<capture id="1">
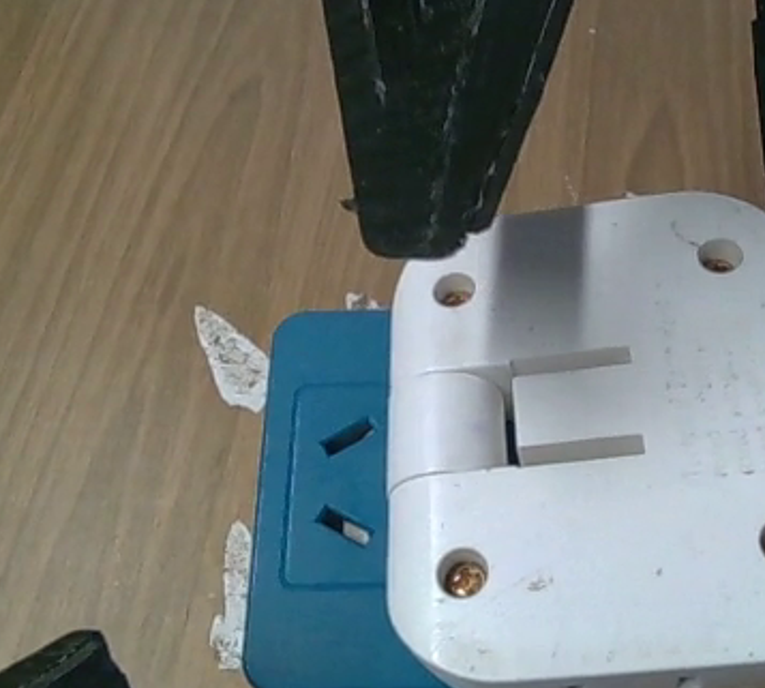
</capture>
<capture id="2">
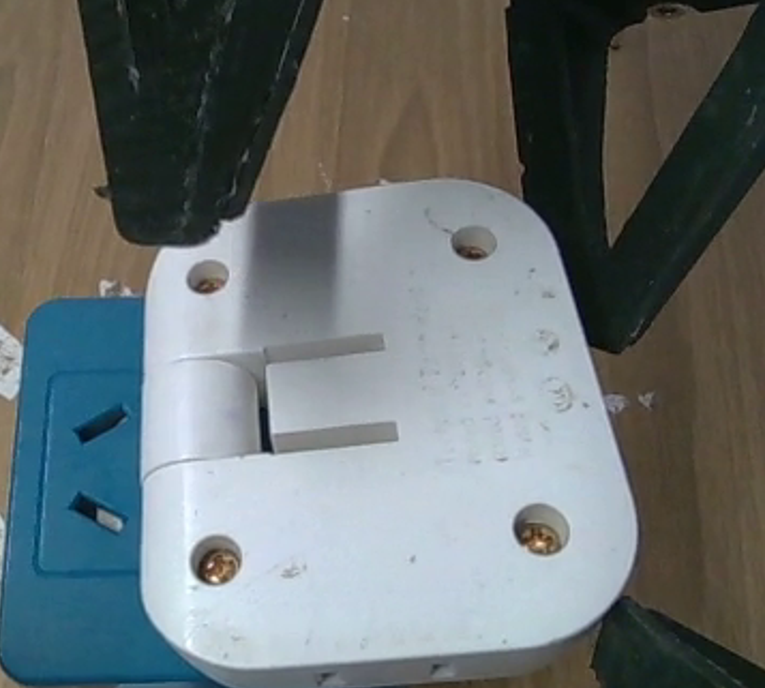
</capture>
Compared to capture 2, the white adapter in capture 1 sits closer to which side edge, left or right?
right
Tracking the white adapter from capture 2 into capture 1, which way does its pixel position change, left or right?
right
